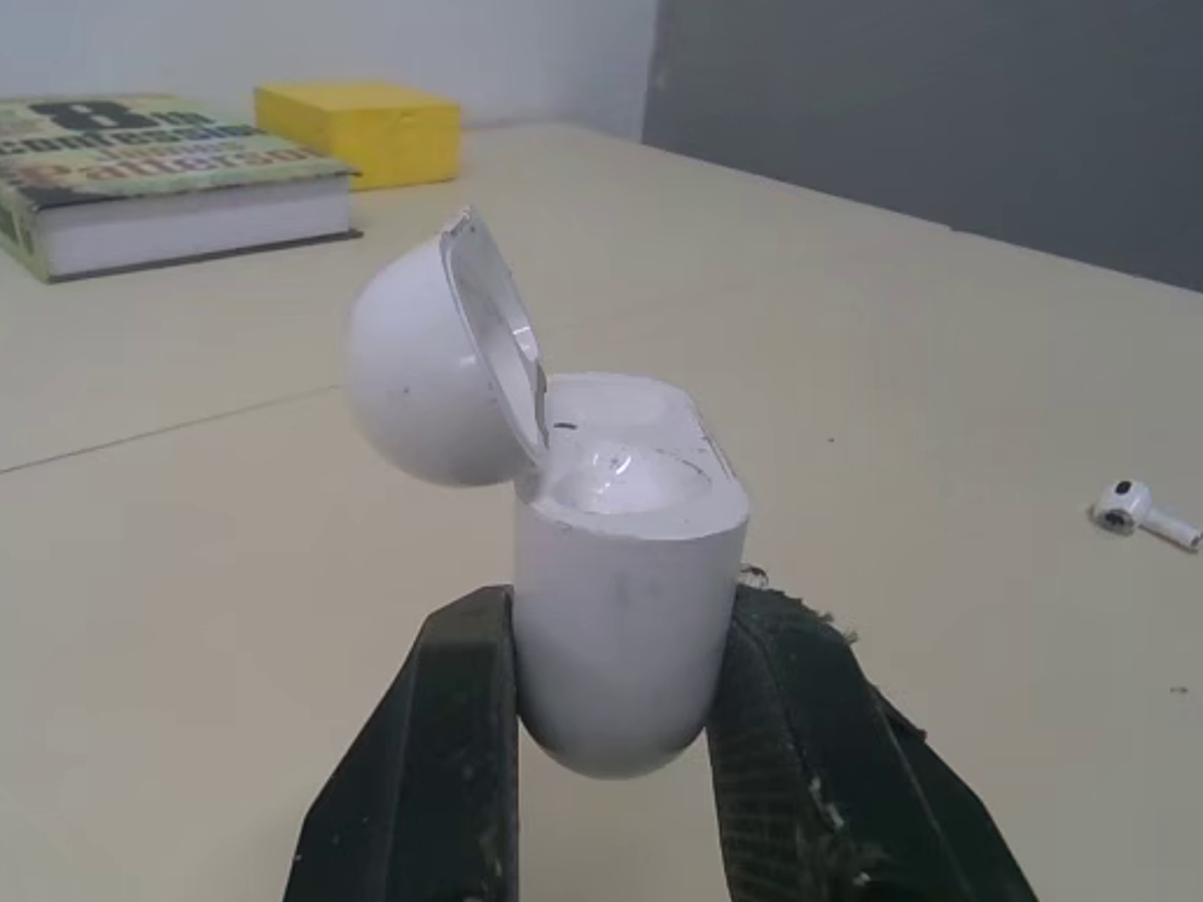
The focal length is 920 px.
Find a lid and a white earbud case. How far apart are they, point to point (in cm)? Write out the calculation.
Lid: pixel (444, 377), depth ≈ 7.4 cm
White earbud case: pixel (615, 597), depth ≈ 7.7 cm
Gap across the image ≈ 2.3 cm
Depth gap = 7.7 − 7.4 = 0.3 cm
Straight-line distance = √(gap across the image² + depth gap²) = √(2.3² + 0.3²) = 2.3 cm
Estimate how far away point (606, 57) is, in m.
0.863
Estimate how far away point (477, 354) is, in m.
0.074
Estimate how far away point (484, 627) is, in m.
0.082
